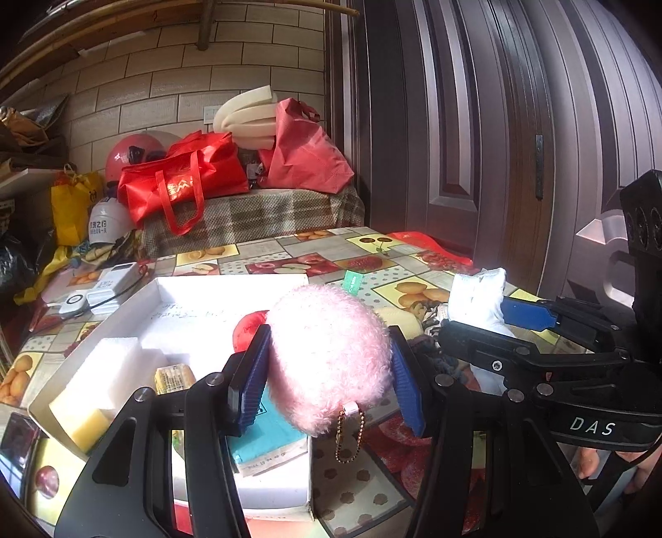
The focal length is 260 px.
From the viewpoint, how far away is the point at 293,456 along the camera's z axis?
0.136 meters

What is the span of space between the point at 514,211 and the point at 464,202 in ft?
0.936

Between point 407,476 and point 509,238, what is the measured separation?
1.842ft

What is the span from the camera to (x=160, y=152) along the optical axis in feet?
2.212

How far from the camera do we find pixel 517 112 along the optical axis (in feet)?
1.222

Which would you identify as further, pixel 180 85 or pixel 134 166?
pixel 180 85

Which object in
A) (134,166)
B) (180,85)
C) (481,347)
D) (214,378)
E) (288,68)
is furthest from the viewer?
(288,68)

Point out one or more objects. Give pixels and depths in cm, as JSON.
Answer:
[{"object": "white box", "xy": [166, 290], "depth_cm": 34.7}, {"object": "pink plush ball", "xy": [331, 356], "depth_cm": 9.4}]

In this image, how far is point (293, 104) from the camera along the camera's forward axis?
2.321 ft

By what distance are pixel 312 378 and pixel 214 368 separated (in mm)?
185

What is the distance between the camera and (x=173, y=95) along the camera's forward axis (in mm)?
741

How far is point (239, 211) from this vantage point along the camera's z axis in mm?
730

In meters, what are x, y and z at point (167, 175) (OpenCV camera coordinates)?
(-0.470, -0.280, 0.605)

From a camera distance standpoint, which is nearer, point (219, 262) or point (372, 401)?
point (372, 401)

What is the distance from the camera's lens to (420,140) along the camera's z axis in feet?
2.706

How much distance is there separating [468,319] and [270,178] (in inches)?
31.43

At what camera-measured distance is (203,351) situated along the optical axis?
250mm

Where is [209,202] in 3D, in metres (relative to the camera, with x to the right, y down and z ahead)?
(-0.349, -0.201, 0.682)
